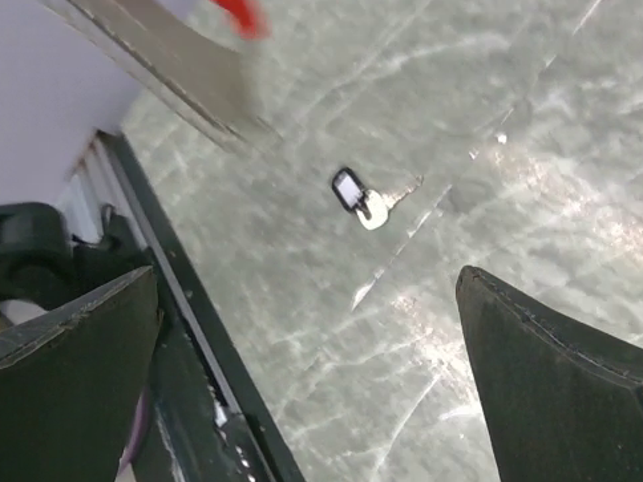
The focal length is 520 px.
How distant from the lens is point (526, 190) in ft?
1.01

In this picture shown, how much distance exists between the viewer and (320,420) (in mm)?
362

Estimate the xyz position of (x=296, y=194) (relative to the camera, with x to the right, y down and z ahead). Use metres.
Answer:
(-0.021, -0.040, 0.440)

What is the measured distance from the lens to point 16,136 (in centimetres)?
70.7

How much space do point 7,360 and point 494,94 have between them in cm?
32.5

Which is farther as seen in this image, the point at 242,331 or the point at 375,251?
the point at 242,331

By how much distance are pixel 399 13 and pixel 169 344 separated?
360 millimetres

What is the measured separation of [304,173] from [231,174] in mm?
101

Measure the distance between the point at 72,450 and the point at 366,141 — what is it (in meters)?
0.33

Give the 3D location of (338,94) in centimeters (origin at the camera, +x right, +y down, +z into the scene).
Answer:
(1.4, -12.5, 44.1)

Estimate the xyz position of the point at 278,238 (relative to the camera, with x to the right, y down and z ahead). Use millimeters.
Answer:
(-36, -3, 441)

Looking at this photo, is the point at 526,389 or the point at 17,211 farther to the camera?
the point at 17,211

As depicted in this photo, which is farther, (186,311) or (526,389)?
(186,311)

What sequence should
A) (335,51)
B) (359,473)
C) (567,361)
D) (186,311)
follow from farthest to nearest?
(186,311)
(335,51)
(359,473)
(567,361)

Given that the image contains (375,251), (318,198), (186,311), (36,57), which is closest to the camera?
(375,251)

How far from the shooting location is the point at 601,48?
300 mm

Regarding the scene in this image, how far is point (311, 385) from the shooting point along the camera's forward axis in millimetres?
375

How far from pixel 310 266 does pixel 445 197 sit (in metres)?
0.12

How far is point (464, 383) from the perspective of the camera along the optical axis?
302mm

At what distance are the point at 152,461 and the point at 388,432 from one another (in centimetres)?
24.3

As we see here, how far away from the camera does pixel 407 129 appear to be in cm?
38.0

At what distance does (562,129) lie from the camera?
30.2 cm

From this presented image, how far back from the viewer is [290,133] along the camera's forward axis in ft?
1.53
